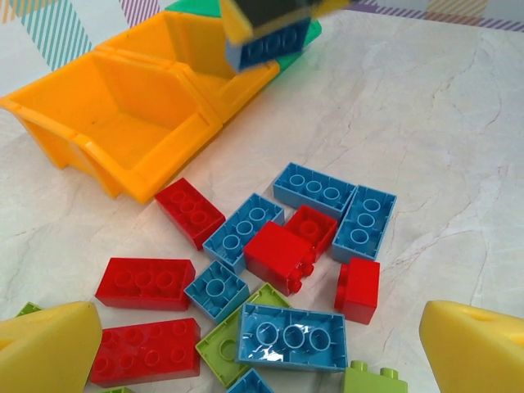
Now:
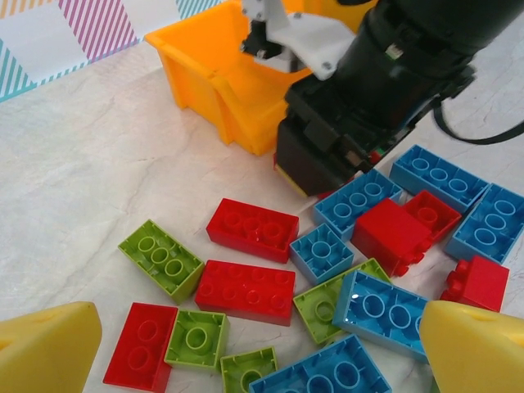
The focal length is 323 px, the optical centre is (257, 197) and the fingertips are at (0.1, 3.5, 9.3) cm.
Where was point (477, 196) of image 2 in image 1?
[348, 200]
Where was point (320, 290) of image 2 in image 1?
[222, 329]
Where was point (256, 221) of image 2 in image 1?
[148, 274]
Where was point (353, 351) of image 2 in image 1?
[256, 385]
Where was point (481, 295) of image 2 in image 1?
[359, 295]
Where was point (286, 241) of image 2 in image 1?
[180, 288]
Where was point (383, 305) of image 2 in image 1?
[276, 330]
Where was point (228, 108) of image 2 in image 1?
[100, 164]
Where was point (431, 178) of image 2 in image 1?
[308, 192]
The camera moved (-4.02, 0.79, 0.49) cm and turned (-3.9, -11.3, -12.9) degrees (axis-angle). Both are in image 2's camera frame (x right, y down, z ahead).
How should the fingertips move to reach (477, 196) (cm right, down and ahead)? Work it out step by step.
In image 1: (348, 200)
Lens distortion: small
Without the rotation = (348, 200) rotated by (3.9, 11.3, 12.9) degrees = (420, 207)
Disparity in x = 420 - 477 = -57 px
Pixels from centre = 420 - 257 = 163 px
Depth = (focal length × move right - pixels from centre × move ahead) / disparity = (323 × (-4.02) - 163 × 0.49) / (-57) = (-1298.46 - 79.87) / (-57) = -1378.33 / (-57) = 24.2 cm
Right of the camera ≈ 16.8 cm
Down from the camera ≈ -0.1 cm
From the fingertips = (right, down, depth) - fingertips = (16.8, -0.1, 24.2) - (0.1, 3.5, 9.3) = (16.7, -3.6, 14.9) cm
Would closing now pinch that exact spot? no
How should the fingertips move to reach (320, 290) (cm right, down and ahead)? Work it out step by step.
In image 1: (222, 329)
Lens distortion: small
Without the rotation = (222, 329) rotated by (3.9, 11.3, 12.9) degrees = (260, 299)
Disparity in x = 260 - 320 = -60 px
Pixels from centre = 260 - 257 = 3 px
Depth = (focal length × move right - pixels from centre × move ahead) / disparity = (323 × (-4.02) - 3 × 0.49) / (-60) = (-1298.46 - 1.47) / (-60) = -1299.93 / (-60) = 21.7 cm
Right of the camera = (x - centre x) × depth / focal length = (320 - 257) × 21.7 / 323 = 4.2 cm
Down from the camera = (y - centre y) × depth / focal length = (290 - 197) × 21.7 / 323 = 6.2 cm
From the fingertips = (right, down, depth) - fingertips = (4.2, 6.2, 21.7) - (0.1, 3.5, 9.3) = (4.1, 2.7, 12.4) cm
Would closing now pinch that exact spot? no
